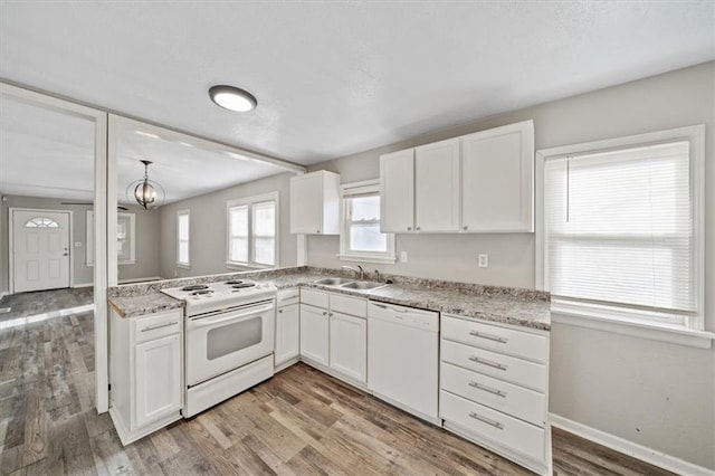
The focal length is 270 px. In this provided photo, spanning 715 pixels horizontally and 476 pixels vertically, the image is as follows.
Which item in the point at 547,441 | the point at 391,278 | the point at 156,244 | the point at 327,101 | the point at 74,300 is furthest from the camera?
the point at 156,244

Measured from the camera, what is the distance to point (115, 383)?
2.06 m

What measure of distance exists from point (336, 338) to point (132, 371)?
1.54 meters

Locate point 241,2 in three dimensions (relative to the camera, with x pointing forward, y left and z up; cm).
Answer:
(118, 51, 104)

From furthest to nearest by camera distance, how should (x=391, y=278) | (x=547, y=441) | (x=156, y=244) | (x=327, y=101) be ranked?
(x=156, y=244), (x=391, y=278), (x=327, y=101), (x=547, y=441)

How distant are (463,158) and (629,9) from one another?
1.10 metres

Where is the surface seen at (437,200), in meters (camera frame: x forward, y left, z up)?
(2.31, -0.69, 0.33)

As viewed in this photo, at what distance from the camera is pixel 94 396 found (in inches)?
90.2

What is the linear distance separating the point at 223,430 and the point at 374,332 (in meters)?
1.31

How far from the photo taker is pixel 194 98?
200 cm

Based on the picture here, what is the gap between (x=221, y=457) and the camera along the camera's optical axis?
5.56 feet

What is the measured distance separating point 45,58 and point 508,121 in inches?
124

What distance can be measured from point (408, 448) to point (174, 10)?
2.76 metres

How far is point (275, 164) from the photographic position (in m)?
3.48

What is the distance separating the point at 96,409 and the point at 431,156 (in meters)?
3.43

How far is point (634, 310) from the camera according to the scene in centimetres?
175

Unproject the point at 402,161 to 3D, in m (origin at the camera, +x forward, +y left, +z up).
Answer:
(2.52, -0.43, 0.72)

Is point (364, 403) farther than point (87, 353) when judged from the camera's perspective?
No

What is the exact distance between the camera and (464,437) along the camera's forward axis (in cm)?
186

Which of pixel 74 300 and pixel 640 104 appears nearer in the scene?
pixel 640 104

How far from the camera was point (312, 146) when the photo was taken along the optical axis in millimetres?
3096

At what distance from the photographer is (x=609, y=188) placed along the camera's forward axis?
1847 millimetres
